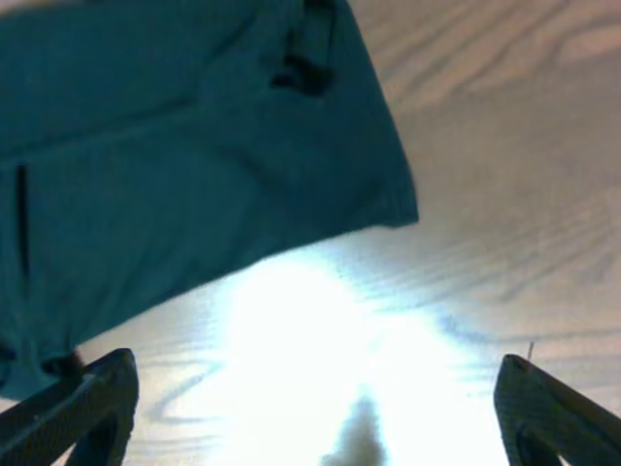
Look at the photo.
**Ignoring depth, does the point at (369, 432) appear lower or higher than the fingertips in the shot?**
lower

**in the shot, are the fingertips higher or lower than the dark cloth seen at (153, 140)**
lower

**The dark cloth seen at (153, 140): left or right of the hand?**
left

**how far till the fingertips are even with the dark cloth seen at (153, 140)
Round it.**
29 centimetres

